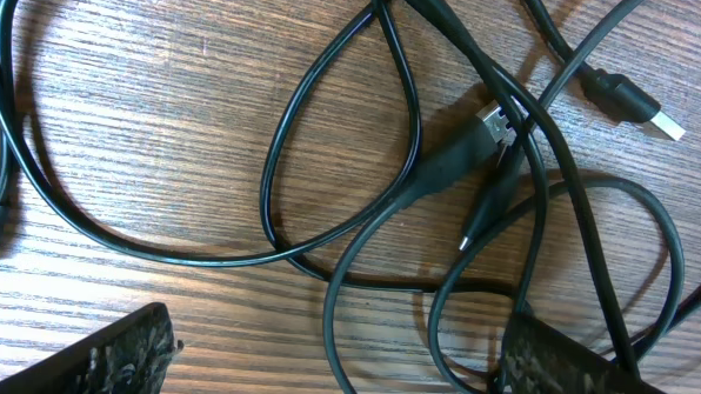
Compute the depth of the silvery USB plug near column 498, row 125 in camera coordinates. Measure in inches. 4.8 inches.
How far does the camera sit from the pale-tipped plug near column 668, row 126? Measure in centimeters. 13.6 centimeters.
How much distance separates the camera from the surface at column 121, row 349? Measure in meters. 0.074 meters.
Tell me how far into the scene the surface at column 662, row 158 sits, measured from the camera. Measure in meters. 0.145 meters.
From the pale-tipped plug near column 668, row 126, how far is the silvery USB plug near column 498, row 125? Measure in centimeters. 6.8 centimeters.
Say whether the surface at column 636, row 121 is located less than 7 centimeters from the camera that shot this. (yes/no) No.
